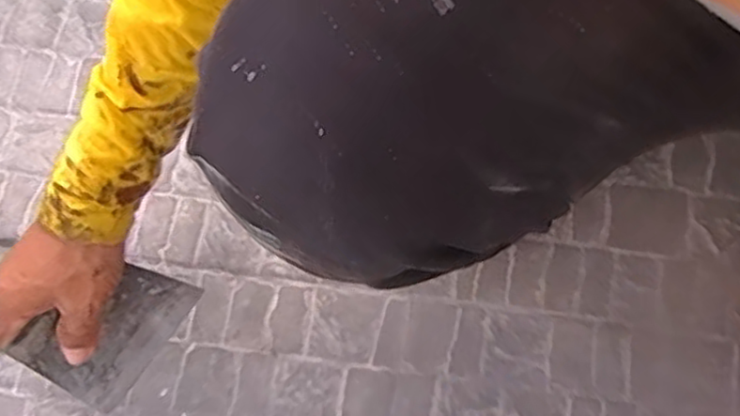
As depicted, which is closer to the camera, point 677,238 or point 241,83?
point 241,83

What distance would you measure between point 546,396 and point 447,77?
42.6cm

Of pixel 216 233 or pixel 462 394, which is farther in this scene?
pixel 216 233

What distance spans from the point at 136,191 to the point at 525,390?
0.339 m

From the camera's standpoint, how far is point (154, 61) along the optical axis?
40.7 cm

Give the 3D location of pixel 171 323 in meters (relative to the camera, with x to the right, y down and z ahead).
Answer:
(-0.150, 0.089, 0.554)

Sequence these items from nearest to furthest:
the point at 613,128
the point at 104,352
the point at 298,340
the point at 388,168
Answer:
1. the point at 388,168
2. the point at 613,128
3. the point at 104,352
4. the point at 298,340

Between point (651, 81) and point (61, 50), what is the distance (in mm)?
600

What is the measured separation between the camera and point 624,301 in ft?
1.842

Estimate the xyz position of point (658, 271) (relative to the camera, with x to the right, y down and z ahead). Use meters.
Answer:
(0.248, 0.055, 0.563)

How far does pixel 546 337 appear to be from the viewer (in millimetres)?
562

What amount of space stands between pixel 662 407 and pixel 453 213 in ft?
1.379

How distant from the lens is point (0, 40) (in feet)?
2.339

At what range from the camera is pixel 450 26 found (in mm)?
209

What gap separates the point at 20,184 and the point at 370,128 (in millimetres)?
564

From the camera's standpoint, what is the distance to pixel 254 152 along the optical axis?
0.712 ft

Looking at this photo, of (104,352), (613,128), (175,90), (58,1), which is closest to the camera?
(613,128)

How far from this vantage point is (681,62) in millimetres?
280

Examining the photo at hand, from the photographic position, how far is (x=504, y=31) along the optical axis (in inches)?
8.56

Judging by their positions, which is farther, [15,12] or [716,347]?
[15,12]

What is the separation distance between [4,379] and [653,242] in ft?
1.859

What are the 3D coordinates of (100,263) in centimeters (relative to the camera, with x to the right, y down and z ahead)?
(-17.0, 3.5, 46.7)

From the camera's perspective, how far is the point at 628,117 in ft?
0.862
